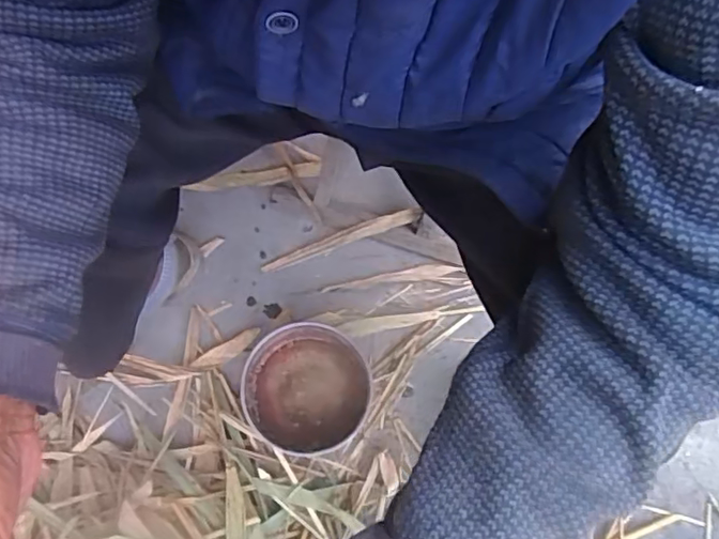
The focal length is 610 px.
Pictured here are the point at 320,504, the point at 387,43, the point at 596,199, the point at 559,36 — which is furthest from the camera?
the point at 320,504

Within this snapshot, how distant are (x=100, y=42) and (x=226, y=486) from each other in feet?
1.811

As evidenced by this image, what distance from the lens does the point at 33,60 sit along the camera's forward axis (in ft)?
1.035

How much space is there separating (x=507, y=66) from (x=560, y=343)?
12.9 centimetres

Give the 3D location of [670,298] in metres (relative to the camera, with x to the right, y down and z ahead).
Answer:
(0.136, 0.013, 0.276)

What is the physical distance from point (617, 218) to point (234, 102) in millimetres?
296

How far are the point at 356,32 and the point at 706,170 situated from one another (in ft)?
0.505

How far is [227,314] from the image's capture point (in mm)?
851

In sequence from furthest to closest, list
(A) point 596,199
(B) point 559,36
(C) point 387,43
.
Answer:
(A) point 596,199 > (C) point 387,43 > (B) point 559,36

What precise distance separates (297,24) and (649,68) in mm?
156

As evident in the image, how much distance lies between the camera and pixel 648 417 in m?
0.267

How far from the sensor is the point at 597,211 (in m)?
0.296

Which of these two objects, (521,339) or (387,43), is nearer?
(387,43)

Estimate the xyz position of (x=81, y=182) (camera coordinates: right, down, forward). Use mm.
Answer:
(-158, -49, 335)

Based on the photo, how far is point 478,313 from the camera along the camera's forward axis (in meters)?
0.870

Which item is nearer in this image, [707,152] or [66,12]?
[707,152]

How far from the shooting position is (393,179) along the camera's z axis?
36.37 inches

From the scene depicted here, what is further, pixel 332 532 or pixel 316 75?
pixel 332 532

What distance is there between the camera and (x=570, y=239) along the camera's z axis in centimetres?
31.3

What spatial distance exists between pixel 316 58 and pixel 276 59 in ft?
0.088

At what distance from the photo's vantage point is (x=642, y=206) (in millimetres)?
265

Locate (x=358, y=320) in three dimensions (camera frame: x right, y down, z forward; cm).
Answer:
(-0.2, 7.2, 85.7)

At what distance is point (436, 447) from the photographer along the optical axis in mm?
299
